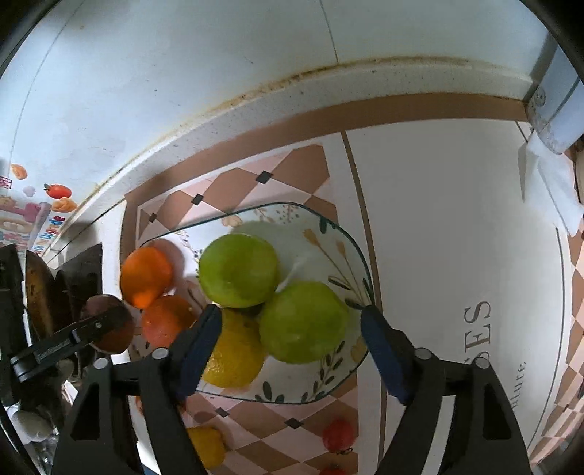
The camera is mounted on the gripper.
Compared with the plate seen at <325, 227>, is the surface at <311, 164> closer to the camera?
No.

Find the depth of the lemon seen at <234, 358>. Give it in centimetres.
About 13 cm.

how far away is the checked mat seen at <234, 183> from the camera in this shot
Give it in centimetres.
About 22 cm.

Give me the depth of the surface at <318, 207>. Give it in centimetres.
About 19 cm.

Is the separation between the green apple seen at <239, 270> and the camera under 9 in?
Yes.

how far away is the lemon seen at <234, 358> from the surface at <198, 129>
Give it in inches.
About 9 in.

